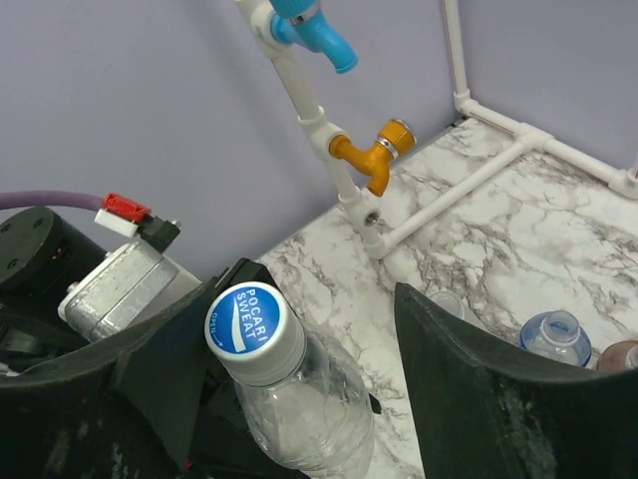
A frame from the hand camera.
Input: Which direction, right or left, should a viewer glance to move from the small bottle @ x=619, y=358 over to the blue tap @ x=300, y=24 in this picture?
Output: Left
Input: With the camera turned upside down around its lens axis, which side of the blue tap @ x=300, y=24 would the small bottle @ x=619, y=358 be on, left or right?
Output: Left
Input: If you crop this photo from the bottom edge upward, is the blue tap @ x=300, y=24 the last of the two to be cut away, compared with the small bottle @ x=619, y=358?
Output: Yes
